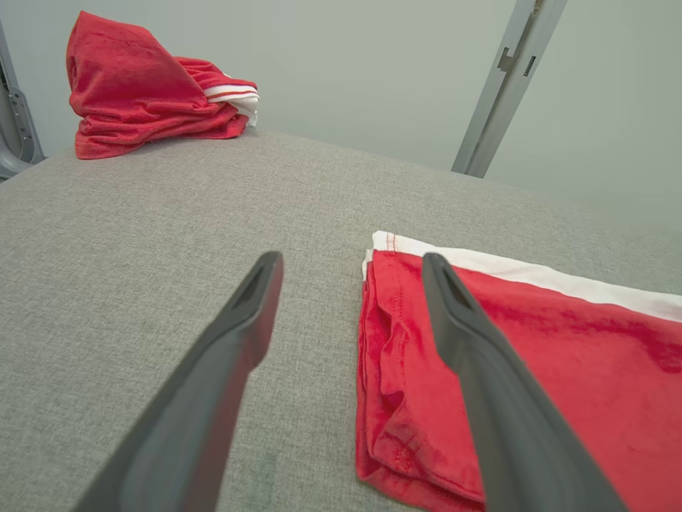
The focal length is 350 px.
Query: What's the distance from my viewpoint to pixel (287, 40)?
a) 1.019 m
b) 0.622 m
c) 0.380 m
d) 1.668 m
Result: b
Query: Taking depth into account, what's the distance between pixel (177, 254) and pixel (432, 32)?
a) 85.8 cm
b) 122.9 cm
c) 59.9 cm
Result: c
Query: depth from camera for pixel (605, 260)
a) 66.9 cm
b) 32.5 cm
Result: b
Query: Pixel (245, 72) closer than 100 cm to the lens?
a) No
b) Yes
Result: b
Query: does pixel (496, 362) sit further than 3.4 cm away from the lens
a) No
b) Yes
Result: b
